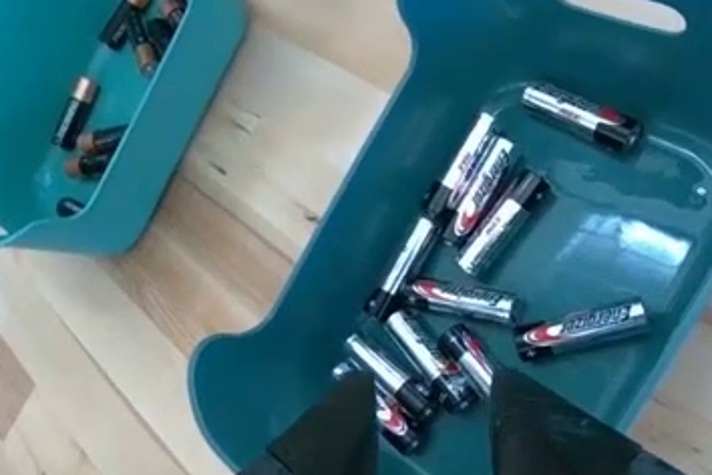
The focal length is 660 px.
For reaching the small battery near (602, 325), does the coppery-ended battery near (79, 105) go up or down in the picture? down
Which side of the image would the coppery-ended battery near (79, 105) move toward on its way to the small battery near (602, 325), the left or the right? right
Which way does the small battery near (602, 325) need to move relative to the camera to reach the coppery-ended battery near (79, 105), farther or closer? farther
